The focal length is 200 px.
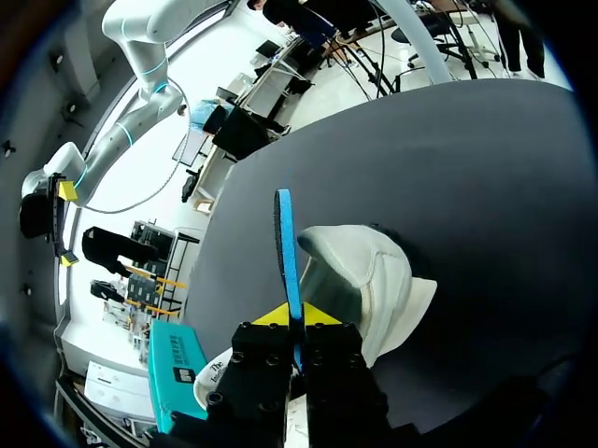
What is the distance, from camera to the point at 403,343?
0.458ft

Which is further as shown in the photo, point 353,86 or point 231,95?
point 231,95

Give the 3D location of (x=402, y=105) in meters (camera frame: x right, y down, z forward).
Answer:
(0.166, -0.196, 0.235)

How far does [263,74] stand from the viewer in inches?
103.86

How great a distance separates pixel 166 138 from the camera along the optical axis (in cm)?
230.7

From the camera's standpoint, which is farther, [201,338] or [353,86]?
[353,86]

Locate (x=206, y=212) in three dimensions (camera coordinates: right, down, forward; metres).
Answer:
(-1.212, -0.220, 2.447)

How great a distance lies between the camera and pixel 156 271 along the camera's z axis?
2.102m

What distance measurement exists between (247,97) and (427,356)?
10.963 feet

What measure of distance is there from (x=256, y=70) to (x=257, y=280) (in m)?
3.856

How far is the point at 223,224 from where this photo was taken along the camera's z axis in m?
0.635

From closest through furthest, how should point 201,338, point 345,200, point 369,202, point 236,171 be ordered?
1. point 369,202
2. point 345,200
3. point 201,338
4. point 236,171

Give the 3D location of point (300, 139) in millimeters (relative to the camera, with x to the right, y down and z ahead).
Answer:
(7, -213, 437)

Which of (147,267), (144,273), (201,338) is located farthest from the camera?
(147,267)

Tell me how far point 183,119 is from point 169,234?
1.829m

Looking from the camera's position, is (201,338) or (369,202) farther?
(201,338)

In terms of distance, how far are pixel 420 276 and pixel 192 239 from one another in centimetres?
308.7

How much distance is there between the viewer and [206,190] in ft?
7.718

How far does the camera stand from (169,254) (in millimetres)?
2172

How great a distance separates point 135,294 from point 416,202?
302.3 cm

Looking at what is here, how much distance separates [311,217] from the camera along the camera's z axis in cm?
30.4

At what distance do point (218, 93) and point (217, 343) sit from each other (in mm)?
3268

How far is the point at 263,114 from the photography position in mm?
3182
